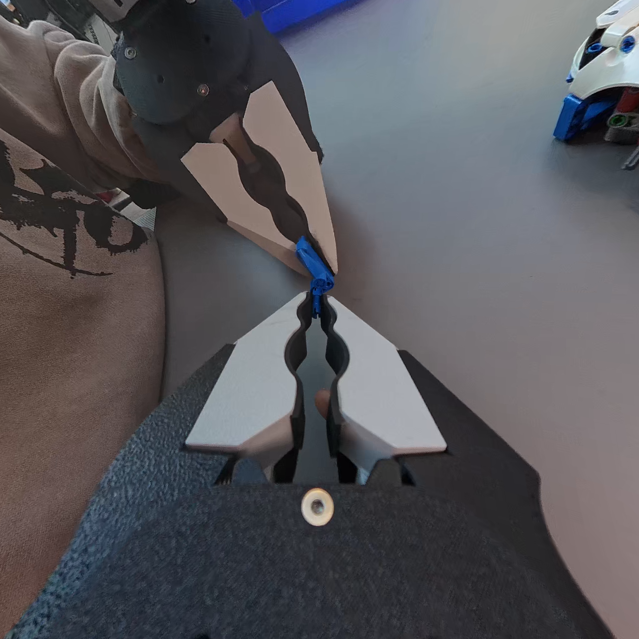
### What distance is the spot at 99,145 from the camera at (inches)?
11.0

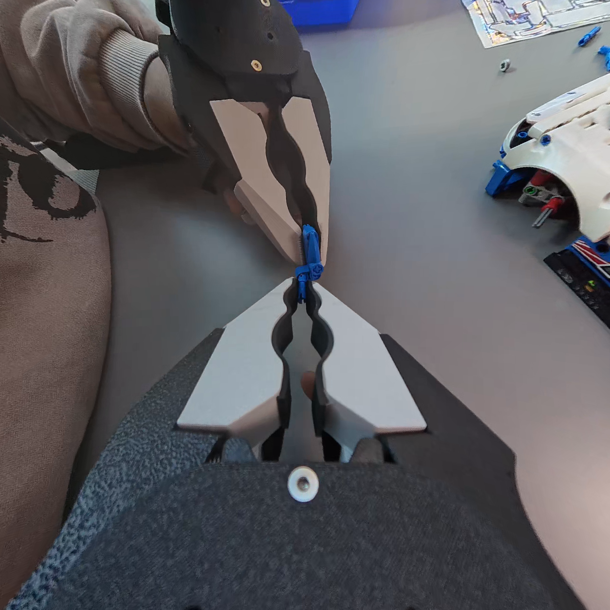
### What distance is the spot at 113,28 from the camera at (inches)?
7.7

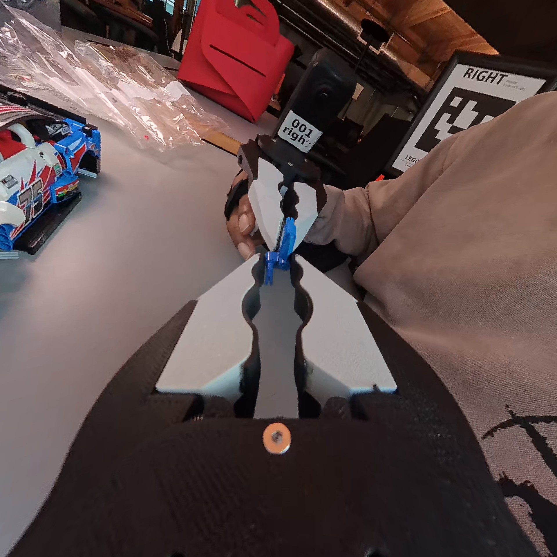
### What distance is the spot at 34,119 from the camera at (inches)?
7.7

